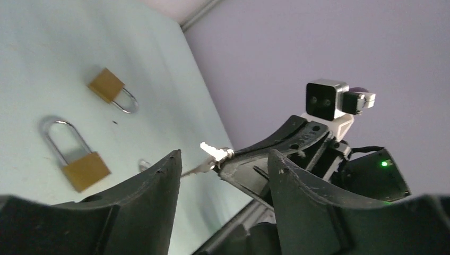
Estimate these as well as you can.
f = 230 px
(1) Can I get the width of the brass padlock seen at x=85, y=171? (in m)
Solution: The brass padlock seen at x=85, y=171 measures 0.046 meters across.
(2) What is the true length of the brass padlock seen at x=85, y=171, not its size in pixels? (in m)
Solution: Judging from the image, the brass padlock seen at x=85, y=171 is about 0.118 meters long.
